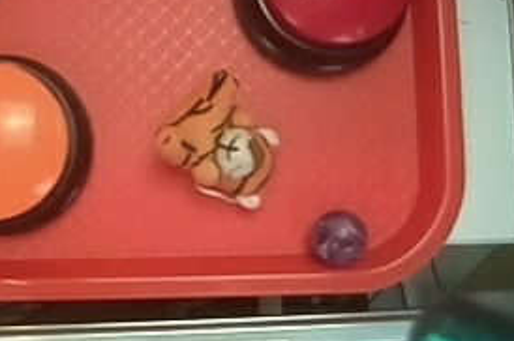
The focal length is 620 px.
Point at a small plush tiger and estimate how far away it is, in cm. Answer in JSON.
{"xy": [212, 139], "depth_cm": 28.8}
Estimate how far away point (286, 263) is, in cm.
30.5
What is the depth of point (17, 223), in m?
0.294
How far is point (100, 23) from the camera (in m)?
0.315
